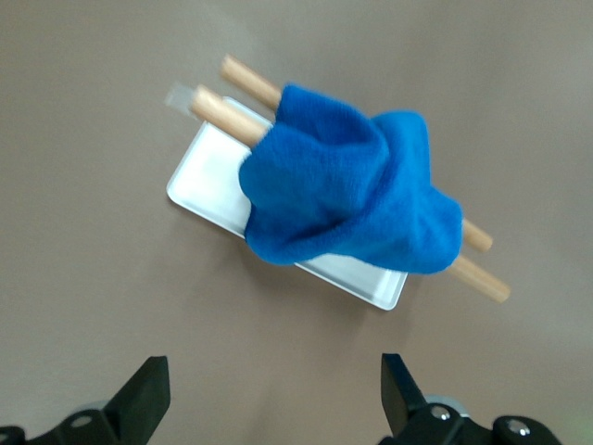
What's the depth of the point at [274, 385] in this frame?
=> 12.5 inches
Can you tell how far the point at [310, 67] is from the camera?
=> 14.3 inches
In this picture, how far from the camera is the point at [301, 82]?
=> 14.1 inches
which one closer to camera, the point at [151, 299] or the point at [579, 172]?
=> The point at [151, 299]
